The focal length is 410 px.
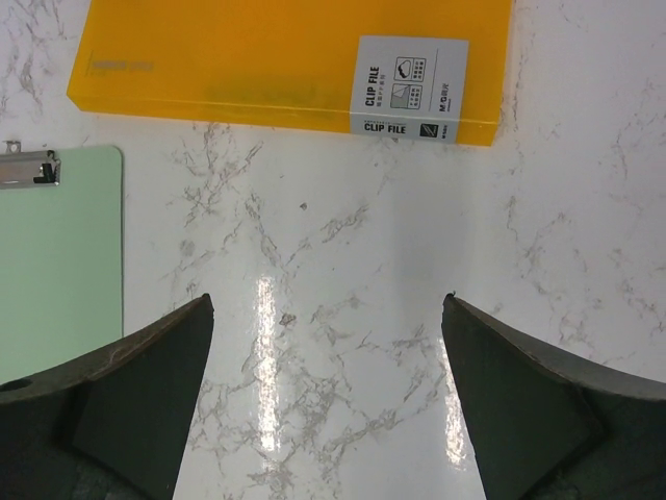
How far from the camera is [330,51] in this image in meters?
0.276

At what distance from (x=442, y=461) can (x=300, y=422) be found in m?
0.101

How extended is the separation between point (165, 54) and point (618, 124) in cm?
31.5

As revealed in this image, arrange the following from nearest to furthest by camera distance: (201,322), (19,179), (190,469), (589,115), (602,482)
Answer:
(602,482) → (201,322) → (589,115) → (190,469) → (19,179)

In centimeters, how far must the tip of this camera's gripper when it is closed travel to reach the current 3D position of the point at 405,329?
14.2

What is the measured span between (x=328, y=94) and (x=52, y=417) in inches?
9.80

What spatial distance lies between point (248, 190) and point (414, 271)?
0.135 metres

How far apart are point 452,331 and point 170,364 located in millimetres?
89

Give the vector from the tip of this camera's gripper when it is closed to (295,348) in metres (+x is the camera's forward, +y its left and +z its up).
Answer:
(0.143, 0.024, -0.049)

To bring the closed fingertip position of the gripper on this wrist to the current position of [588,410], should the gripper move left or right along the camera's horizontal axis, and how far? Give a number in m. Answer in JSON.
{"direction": "right", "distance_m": 0.044}

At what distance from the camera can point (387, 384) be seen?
0.279 meters

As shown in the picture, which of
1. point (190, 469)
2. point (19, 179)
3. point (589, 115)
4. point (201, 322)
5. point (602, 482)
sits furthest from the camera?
point (19, 179)

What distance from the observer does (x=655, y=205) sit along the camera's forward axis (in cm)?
24.9

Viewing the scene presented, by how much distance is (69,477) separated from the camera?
0.228ft

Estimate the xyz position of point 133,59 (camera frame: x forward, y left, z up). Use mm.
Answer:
(303, 149, 144)

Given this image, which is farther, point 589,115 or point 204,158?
point 204,158

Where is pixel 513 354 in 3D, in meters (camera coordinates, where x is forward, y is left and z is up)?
(0.092, -0.041, -0.024)

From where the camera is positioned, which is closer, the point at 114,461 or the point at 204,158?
the point at 114,461

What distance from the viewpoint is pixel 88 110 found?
12.75 inches

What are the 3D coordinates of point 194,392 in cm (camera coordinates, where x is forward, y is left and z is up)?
(13.0, 4.4, -4.5)

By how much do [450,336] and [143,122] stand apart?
0.294 meters

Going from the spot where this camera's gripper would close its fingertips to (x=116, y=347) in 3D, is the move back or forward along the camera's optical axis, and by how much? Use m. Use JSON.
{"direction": "back", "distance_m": 0.051}

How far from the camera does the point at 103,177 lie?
0.325 m

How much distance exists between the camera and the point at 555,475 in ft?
0.248

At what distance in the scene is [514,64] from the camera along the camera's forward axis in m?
0.267

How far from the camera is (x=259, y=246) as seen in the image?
29.9 centimetres
